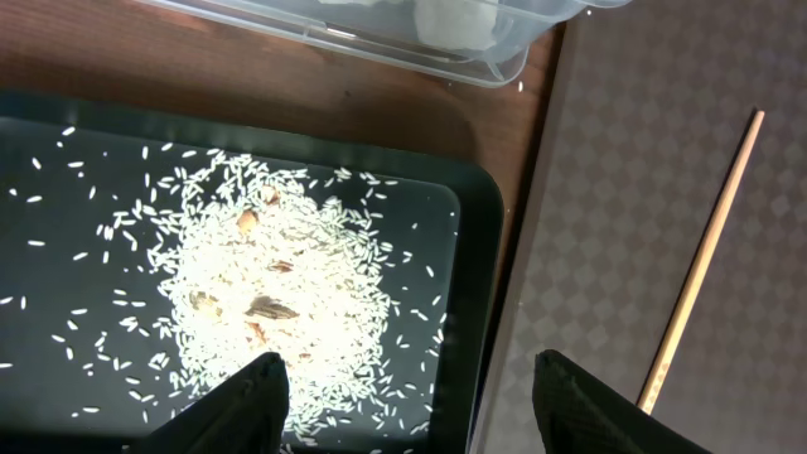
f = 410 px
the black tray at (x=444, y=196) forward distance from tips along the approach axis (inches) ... 5.7
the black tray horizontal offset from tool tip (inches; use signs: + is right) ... 0.9
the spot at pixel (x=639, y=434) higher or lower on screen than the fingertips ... lower
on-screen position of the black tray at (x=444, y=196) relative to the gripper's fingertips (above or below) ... above
